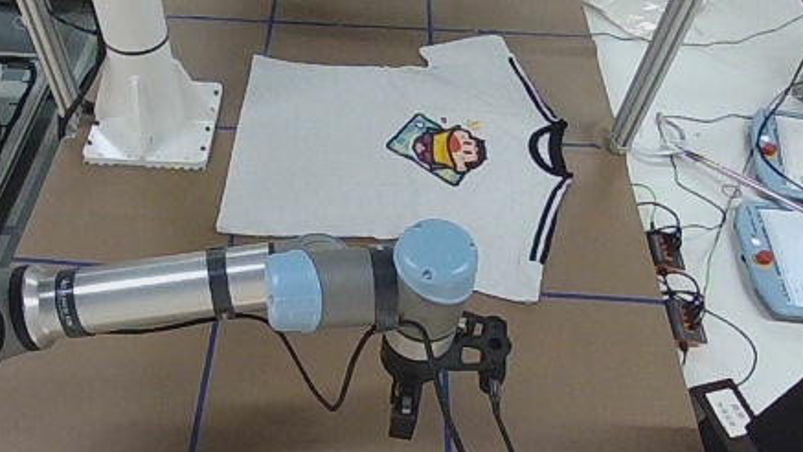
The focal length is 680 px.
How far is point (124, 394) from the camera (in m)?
1.114
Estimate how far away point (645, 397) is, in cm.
111.4
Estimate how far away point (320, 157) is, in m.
1.430
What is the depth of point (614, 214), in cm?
134.2
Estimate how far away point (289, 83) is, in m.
1.567
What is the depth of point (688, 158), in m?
1.566
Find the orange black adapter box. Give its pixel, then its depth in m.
(664, 245), 1.383 m
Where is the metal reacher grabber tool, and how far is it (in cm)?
(671, 136), 162.0 cm
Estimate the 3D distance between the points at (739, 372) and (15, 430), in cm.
127.0
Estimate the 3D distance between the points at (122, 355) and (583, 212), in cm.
92.2
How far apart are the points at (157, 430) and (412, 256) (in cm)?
63.5
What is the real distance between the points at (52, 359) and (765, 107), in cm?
173.4
